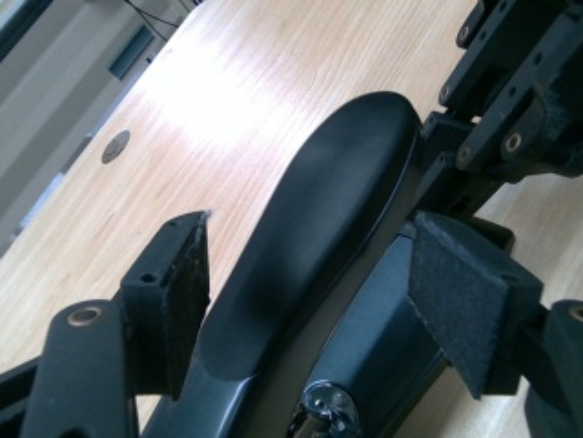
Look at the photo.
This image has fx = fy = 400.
What's the camera's distance to the grommet at [117, 148]? Reply in plain English.

About 460 mm.

Roughly how far is the grommet at [117, 148] from point [438, 380] in the actual scene? Reply in plain English.

My estimate is 425 mm.

Estimate depth: point [567, 70]. Reply in plain English.

Approximately 97 mm.

Estimate depth: point [429, 406]. Reply in plain English.

Looks like 164 mm.

Please report how much more distance separates the camera from point [370, 46] than from point [509, 331]. Reply in plain English.

by 229 mm

What is the direct line distance between point [567, 70] and point [419, 356]? Reply in plain English.

Around 114 mm.

Quick sanity check: point [419, 356] more than 300 mm out from the camera?

no

